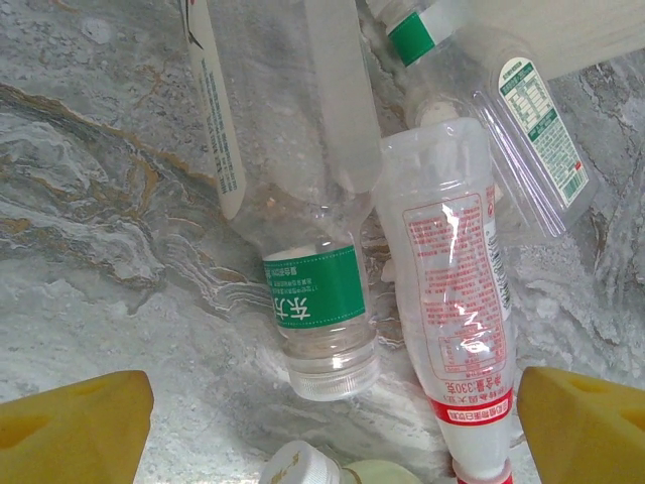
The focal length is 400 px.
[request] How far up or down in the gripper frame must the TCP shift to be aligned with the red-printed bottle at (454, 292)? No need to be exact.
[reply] down 2 cm
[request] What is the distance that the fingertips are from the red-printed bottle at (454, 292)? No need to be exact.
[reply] about 10 cm
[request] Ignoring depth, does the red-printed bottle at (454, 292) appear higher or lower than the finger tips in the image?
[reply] higher
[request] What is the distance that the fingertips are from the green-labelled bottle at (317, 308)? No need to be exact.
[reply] about 6 cm
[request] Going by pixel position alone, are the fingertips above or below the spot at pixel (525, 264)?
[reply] below
